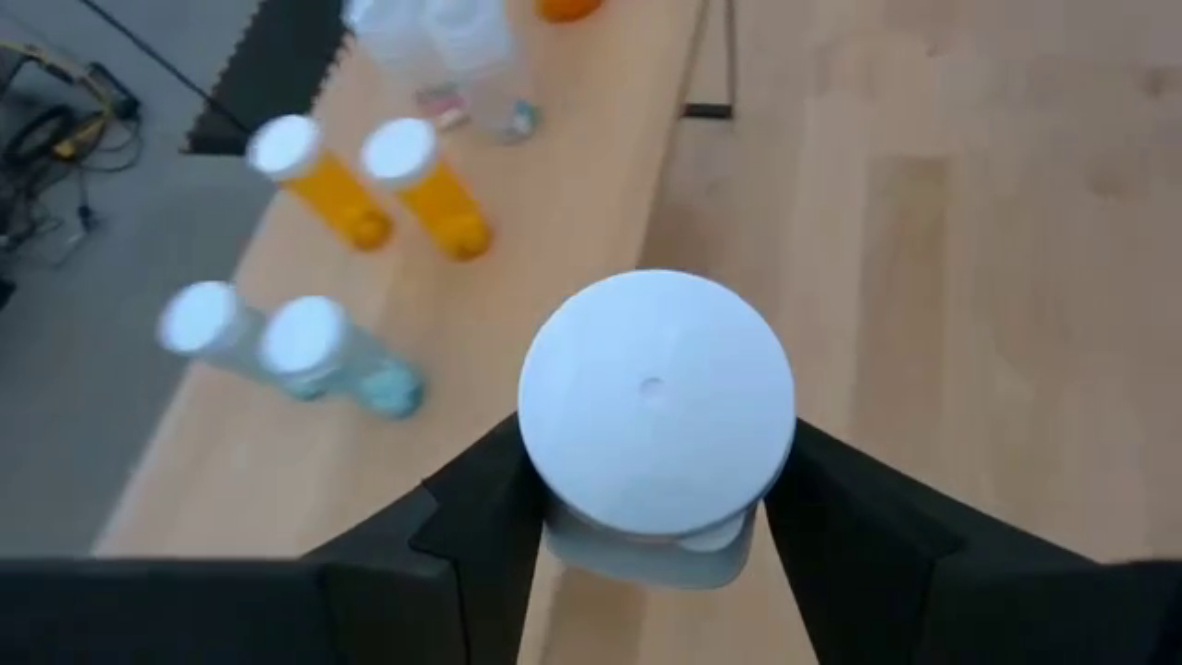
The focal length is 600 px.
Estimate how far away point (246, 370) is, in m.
0.213
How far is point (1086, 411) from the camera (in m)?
0.311
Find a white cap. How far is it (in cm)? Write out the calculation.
Position in the image: (656, 416)
Edges: (524, 370), (791, 436)
Apparent span = sqrt((791 - 524)**2 + (436 - 370)**2) = 275 px
Actual span ~ 3.8 cm
Depth = focal length * actual span / apparent span = 600 * 3.8 / 275 = 8.3 cm
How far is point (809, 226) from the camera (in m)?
0.389
